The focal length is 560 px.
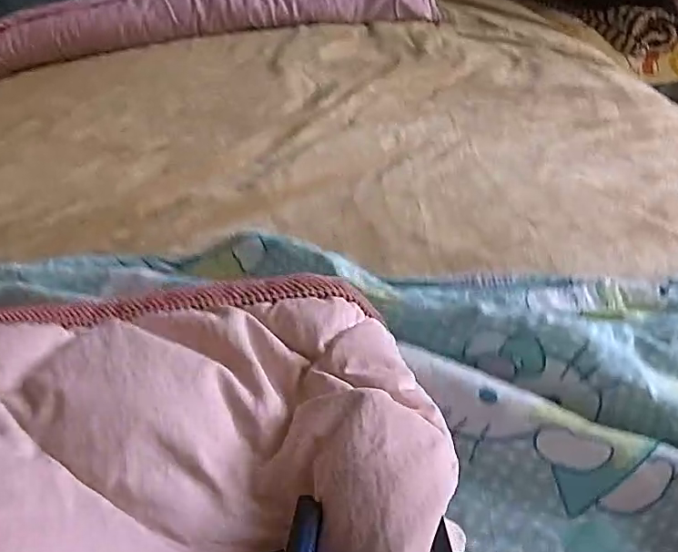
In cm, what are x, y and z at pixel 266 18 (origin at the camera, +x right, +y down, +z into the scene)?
(-11.4, -40.1, 79.5)

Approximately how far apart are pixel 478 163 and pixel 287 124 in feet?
0.536

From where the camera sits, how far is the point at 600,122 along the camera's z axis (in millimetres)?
484

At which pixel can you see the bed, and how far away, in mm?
[373, 146], 421 mm

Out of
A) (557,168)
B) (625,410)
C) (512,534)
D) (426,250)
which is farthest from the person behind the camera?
(557,168)

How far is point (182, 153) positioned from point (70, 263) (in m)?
0.178

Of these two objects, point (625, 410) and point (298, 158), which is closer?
point (625, 410)

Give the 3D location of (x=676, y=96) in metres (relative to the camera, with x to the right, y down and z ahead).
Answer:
(0.750, -0.447, 1.066)

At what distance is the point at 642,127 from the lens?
19.06 inches

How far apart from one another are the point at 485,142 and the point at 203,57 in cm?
42.7

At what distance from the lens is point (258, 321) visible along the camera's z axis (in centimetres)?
16.2

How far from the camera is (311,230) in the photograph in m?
0.323

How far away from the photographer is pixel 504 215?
0.340 meters

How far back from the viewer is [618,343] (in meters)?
0.215

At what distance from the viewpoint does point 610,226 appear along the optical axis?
0.335 m

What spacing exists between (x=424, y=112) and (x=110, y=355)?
0.395 metres

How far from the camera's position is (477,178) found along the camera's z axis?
0.382 m

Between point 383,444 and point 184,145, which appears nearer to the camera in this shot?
point 383,444
